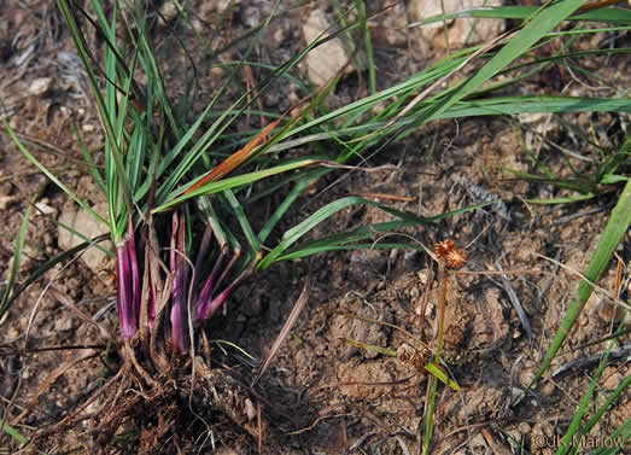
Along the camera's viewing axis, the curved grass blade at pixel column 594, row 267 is 13.4 inches out.
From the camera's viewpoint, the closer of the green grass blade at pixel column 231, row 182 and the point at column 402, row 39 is the green grass blade at pixel column 231, row 182.
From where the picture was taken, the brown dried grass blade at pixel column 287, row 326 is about 14.8 inches away.
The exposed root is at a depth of 14.2 inches.
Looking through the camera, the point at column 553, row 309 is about 15.6 inches away.
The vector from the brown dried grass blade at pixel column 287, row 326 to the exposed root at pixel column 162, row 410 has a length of 2.5 inches.
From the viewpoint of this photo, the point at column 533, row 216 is 16.2 inches away.
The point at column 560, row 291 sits 15.6 inches from the camera.
